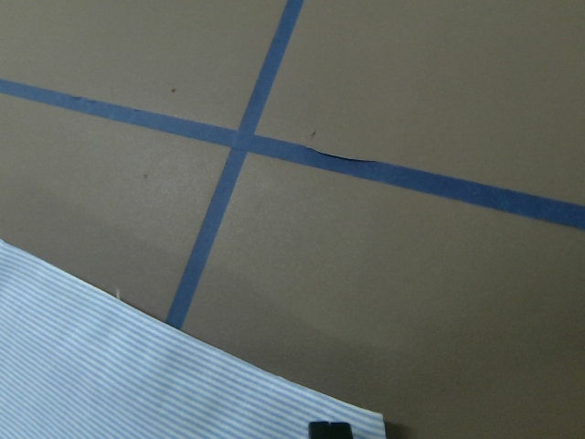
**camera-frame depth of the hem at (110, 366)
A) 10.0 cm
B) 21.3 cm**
B

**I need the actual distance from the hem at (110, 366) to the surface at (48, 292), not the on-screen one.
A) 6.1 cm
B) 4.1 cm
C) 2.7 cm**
A

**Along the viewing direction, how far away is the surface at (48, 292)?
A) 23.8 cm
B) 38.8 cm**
A

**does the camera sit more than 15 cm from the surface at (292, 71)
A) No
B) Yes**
B

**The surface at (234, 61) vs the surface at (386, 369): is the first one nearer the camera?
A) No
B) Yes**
A

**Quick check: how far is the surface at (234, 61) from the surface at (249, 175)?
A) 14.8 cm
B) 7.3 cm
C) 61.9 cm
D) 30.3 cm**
B

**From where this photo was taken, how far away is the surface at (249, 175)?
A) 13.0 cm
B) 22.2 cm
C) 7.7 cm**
B

